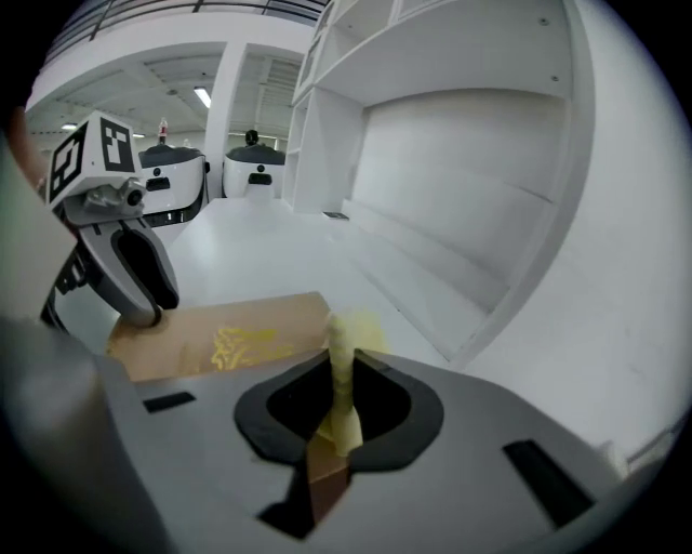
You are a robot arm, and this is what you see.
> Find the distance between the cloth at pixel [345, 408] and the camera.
9.7 centimeters
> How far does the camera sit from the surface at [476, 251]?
31.7 centimeters
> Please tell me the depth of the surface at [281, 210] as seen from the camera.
63.5 centimeters
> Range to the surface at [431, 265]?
39.7 centimeters
